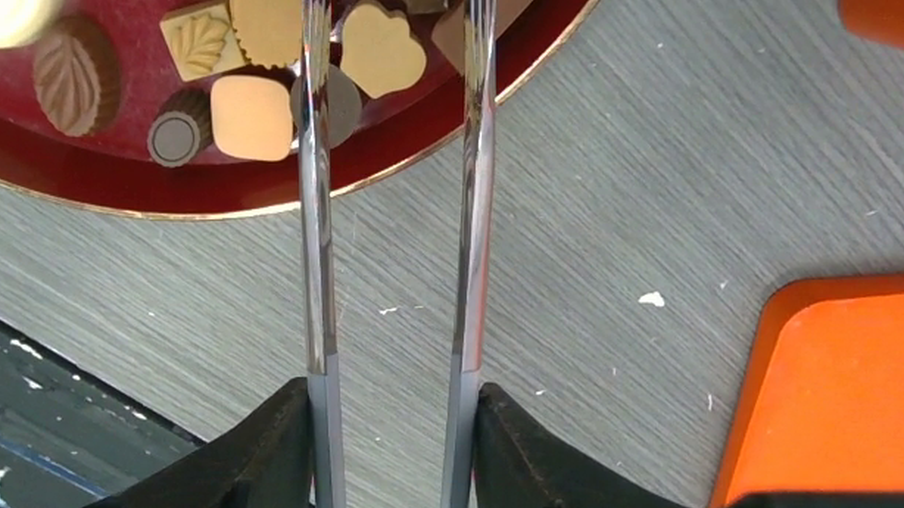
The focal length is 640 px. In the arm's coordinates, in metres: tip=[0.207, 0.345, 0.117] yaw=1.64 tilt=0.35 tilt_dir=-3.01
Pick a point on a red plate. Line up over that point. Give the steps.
Red plate: at (81, 193)
Going straight down, the gripper lands at: (399, 219)
Gap right in the picture ≈ -0.105 m
Gap up in the picture ≈ 0.018 m
Picture right, in the arm's axes = (cos(yaw), sin(yaw)) = (cos(1.64), sin(1.64)) = (-0.069, 0.998)
Picture up, in the arm's axes = (-sin(yaw), cos(yaw)) = (-0.998, -0.069)
Move = gap right * picture right + gap up * picture up = -0.105 * (-0.069, 0.998) + 0.018 * (-0.998, -0.069) = (-0.011, -0.106) m
Target = tip + move = (0.207, 0.345) + (-0.011, -0.106) = (0.196, 0.239) m
Length of the move = sqrt((-0.011)^2 + (-0.106)^2) = 0.107 m
Already lined up (within 0.02 m)? 0.107 >= 0.02, so no
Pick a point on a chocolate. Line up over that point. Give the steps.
Chocolate: at (249, 115)
Going straight down, the gripper lands at: (399, 219)
Gap right in the picture ≈ -0.048 m
Gap up in the picture ≈ 0.042 m
Picture right, in the arm's axes = (cos(yaw), sin(yaw)) = (cos(1.64), sin(1.64)) = (-0.069, 0.998)
Picture up, in the arm's axes = (-sin(yaw), cos(yaw)) = (-0.998, -0.069)
Move = gap right * picture right + gap up * picture up = -0.048 * (-0.069, 0.998) + 0.042 * (-0.998, -0.069) = (-0.039, -0.051) m
Target = tip + move = (0.207, 0.345) + (-0.039, -0.051) = (0.168, 0.294) m
Length of the move = sqrt((-0.039)^2 + (-0.051)^2) = 0.064 m
Already lined up (within 0.02 m)? 0.064 >= 0.02, so no
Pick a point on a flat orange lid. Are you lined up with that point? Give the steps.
Flat orange lid: at (891, 393)
Going straight down, the gripper lands at: (399, 219)
Gap right in the picture ≈ 0.215 m
Gap up in the picture ≈ -0.079 m
Picture right, in the arm's axes = (cos(yaw), sin(yaw)) = (cos(1.64), sin(1.64)) = (-0.069, 0.998)
Picture up, in the arm's axes = (-sin(yaw), cos(yaw)) = (-0.998, -0.069)
Move = gap right * picture right + gap up * picture up = 0.215 * (-0.069, 0.998) + (-0.079) * (-0.998, -0.069) = (0.064, 0.220) m
Target = tip + move = (0.207, 0.345) + (0.064, 0.220) = (0.271, 0.565) m
Length of the move = sqrt(0.064^2 + 0.220^2) = 0.229 m
Lined up (within 0.02 m)? 0.229 >= 0.02, so no
